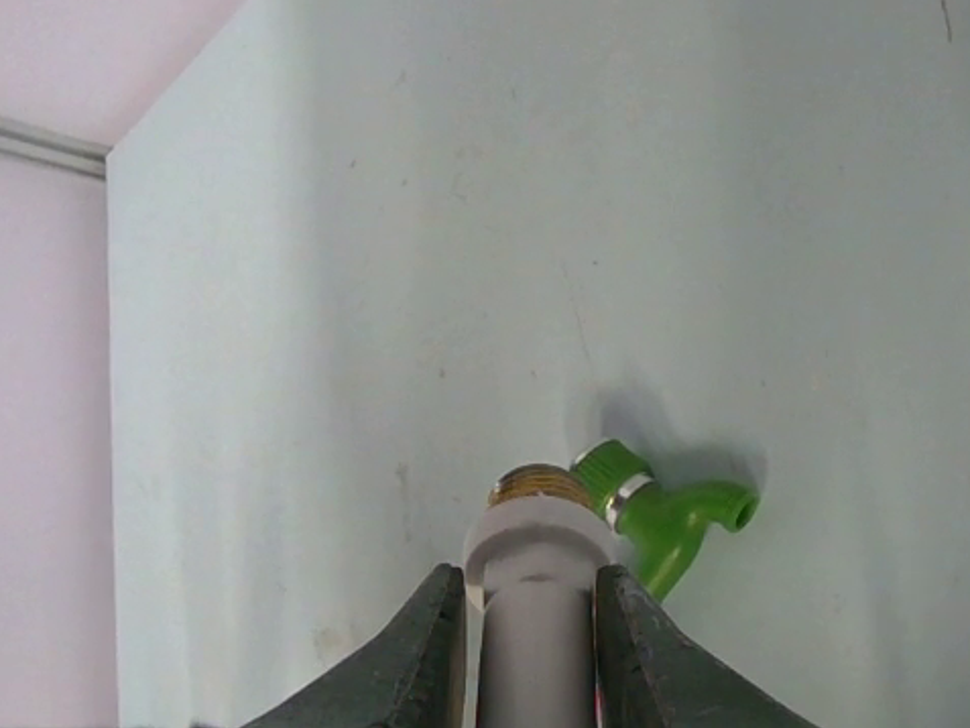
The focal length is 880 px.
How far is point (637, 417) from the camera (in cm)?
42.6
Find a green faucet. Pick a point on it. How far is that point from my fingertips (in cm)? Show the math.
Where the fingertips would meet: pixel (531, 578), depth: about 14.9 cm
Green faucet: pixel (657, 513), depth: about 38.6 cm
Forward = object depth - fingertip depth = 38.6 - 14.9 = 23.7 cm
Right of the fingertips: about 5.4 cm
Down from the fingertips: about 0.0 cm
Distance = sqrt(forward^2 + right^2 + down^2) = sqrt(23.7^2 + 5.4^2 + 0.0^2) = 24.3 cm
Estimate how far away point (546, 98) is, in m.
0.477
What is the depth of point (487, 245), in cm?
50.8
